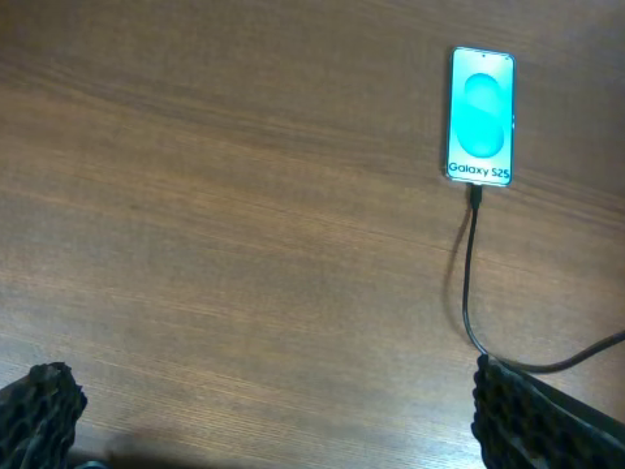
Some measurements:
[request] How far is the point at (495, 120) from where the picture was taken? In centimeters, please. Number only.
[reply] 46
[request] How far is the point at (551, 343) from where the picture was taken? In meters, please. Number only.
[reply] 0.44
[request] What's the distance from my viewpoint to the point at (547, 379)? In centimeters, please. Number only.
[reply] 43
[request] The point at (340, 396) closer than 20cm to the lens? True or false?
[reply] false
